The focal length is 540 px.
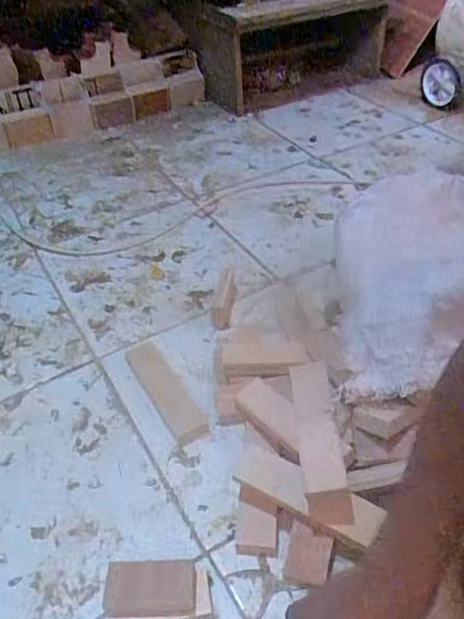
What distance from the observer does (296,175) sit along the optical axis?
106.2 centimetres

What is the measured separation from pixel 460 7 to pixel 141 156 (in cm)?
72.5

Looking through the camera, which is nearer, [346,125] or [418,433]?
[418,433]

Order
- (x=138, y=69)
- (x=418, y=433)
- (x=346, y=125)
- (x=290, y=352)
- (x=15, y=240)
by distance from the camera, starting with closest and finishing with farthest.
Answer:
(x=418, y=433), (x=290, y=352), (x=15, y=240), (x=346, y=125), (x=138, y=69)

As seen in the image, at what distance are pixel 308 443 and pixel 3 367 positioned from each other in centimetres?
42.6

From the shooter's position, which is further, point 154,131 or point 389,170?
point 154,131

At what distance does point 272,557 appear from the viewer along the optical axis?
0.532m

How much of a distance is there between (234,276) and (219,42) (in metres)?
0.669

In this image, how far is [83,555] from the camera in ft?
1.779

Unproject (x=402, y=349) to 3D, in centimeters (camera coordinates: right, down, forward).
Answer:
(16.8, 3.9, 53.7)

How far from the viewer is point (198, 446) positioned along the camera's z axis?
62.4cm

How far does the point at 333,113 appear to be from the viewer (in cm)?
120.0

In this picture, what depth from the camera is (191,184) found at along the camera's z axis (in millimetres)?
1062

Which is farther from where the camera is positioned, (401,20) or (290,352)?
(401,20)

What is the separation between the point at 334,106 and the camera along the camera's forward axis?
122.4cm

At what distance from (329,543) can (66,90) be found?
1.076m

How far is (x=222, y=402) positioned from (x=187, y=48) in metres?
0.956

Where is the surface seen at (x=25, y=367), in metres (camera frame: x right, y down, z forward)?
(-0.276, 0.078, 0.721)

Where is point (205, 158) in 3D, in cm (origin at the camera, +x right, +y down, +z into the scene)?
(-5.7, -31.8, 113.2)

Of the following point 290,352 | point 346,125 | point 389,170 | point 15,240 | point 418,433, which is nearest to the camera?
point 418,433

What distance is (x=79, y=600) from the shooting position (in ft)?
1.677

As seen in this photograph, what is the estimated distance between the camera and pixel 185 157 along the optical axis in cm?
113.1

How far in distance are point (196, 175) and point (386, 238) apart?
485 millimetres
